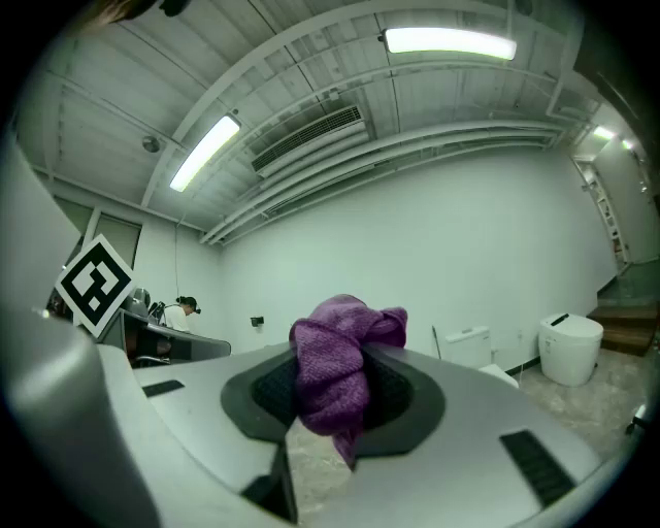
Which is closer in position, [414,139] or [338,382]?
[338,382]

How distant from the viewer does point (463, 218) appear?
4.404 feet

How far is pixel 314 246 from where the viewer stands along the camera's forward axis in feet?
6.577

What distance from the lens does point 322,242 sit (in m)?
1.965

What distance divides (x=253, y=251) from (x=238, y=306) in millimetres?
996

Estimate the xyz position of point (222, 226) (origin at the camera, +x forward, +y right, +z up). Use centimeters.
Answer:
(222.3, -180.0, 65.2)

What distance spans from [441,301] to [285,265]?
1.945 metres

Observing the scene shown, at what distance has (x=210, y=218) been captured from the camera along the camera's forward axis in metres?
2.402

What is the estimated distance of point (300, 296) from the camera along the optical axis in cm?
196.5

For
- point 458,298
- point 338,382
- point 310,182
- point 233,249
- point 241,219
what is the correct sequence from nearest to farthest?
point 338,382
point 458,298
point 310,182
point 241,219
point 233,249

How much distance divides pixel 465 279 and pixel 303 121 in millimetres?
2336

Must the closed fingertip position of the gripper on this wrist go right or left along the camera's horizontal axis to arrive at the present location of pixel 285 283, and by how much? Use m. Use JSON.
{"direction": "left", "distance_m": 0.639}

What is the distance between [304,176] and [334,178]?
1.401 ft

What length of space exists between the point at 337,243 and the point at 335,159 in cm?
96.0

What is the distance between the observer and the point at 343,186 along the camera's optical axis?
6.286 feet

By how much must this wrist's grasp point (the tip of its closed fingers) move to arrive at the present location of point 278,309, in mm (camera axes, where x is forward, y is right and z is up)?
(1961, -729, -555)

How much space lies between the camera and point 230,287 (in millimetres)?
2610

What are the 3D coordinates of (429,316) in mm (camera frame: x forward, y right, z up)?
(1349, 950, -488)

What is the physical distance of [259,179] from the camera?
198.6 centimetres

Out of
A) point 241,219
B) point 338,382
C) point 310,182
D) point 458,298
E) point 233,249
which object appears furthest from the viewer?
point 233,249

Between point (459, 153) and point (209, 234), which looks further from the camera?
point (209, 234)

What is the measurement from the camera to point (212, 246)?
2.758 metres

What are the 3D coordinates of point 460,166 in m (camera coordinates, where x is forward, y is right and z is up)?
(1.405, 1.573, 1.222)

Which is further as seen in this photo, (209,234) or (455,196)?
(209,234)

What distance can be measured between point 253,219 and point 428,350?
3137 mm

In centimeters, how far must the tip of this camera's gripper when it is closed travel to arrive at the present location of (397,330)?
5.4

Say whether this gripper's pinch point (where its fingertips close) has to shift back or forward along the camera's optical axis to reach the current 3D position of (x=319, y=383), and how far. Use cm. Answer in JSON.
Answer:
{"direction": "back", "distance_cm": 3.4}
